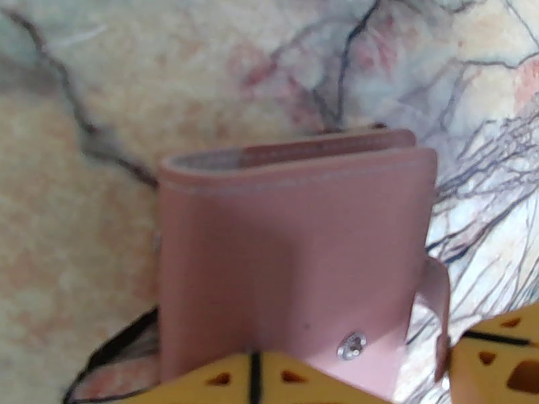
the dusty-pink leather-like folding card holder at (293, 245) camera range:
8 cm
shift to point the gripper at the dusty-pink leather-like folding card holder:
Right: 1 cm and up: 3 cm
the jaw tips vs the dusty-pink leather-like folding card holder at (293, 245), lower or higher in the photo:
Lower
